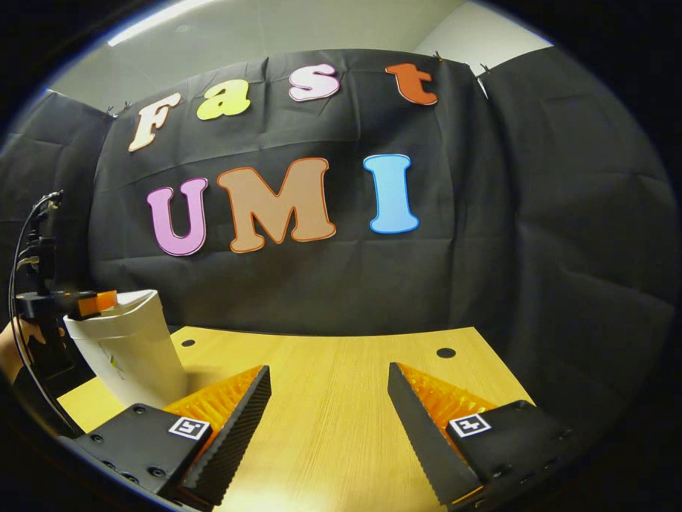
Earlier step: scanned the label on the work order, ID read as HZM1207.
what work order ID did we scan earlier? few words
Work order HZM1207
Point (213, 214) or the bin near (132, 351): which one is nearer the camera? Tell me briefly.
Of point (213, 214) and the bin near (132, 351), the camera is closer to the bin near (132, 351).
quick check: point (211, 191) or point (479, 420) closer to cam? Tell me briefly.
The nearer to the camera, of point (211, 191) and point (479, 420), is point (479, 420).
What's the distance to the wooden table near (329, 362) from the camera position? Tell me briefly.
The z-distance from the camera to the wooden table near (329, 362) is 589 millimeters.
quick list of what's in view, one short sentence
A table, a white bin, a black cloth backdrop with colourful letters, gripper jaws with square markers, and another device with an orange tip at the left.
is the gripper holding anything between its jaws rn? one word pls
No
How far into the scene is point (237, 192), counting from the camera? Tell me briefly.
The distance from the camera to point (237, 192) is 764 millimeters.
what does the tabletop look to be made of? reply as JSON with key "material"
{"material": "wood"}
